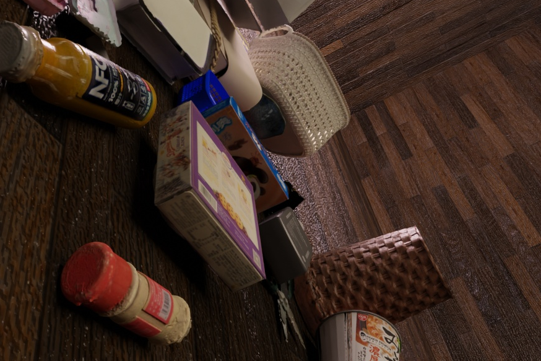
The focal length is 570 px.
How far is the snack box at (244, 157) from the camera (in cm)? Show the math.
Endpoints: (218, 103), (276, 206)
Physical size ≈ 14.9 cm
Size in the image = √((276 - 218)² + (206 - 103)²) = 118 px
Depth = focal length × physical size / size in the image = 570 × 14.9 / 118 = 72.0 cm
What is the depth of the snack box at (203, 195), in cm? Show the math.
Endpoints: (158, 132), (264, 278)
Physical size ≈ 18.5 cm
Size in the image = √((264 - 158)² + (278 - 132)²) = 180 px
Depth = focal length × physical size / size in the image = 570 × 18.5 / 180 = 58.6 cm
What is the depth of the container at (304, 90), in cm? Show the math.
Endpoints: (287, 24), (287, 156)
Physical size ≈ 25.6 cm
Size in the image = 156 - 24 = 132 px
Depth = focal length × physical size / size in the image = 570 × 25.6 / 132 = 110.5 cm
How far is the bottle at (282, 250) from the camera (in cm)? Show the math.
Endpoints: (270, 215), (297, 276)
Physical size ≈ 9.9 cm
Size in the image = √((297 - 270)² + (276 - 215)²) = 67 px
Depth = focal length × physical size / size in the image = 570 × 9.9 / 67 = 84.2 cm
